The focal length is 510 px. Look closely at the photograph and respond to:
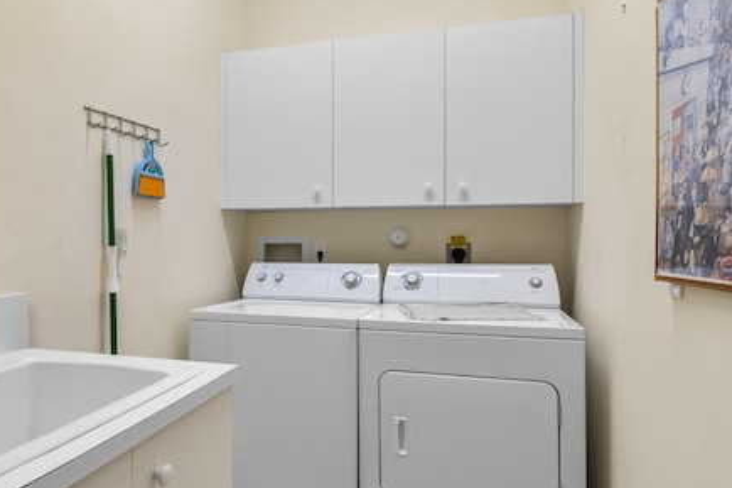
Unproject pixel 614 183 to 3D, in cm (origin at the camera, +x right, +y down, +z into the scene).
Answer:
(72, -18, 162)

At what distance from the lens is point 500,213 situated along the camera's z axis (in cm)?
246

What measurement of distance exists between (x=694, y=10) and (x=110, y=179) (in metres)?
1.53

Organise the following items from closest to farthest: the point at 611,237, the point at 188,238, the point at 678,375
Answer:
the point at 678,375 < the point at 611,237 < the point at 188,238

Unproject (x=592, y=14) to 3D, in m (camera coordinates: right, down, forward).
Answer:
(0.78, -0.80, 1.91)

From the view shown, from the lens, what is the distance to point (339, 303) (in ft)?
7.38

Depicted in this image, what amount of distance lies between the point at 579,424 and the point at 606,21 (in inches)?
50.1

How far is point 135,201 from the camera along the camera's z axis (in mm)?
1704

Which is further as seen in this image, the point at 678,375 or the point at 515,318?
the point at 515,318

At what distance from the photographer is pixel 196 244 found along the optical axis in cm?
211

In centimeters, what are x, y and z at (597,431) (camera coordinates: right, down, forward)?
(77, 63, 185)

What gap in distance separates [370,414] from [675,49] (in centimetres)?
135

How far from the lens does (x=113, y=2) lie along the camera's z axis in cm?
162

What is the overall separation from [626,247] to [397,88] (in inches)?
45.3

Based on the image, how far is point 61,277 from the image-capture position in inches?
54.3

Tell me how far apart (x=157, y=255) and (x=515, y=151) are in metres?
1.46

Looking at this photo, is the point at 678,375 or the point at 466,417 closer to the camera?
the point at 678,375

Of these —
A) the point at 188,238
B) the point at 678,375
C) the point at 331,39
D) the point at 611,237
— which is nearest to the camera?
the point at 678,375

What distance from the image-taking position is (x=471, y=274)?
2.25m

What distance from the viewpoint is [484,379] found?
1.75 meters

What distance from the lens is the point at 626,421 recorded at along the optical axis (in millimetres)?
1532

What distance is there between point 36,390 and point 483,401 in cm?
132

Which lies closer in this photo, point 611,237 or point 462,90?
point 611,237
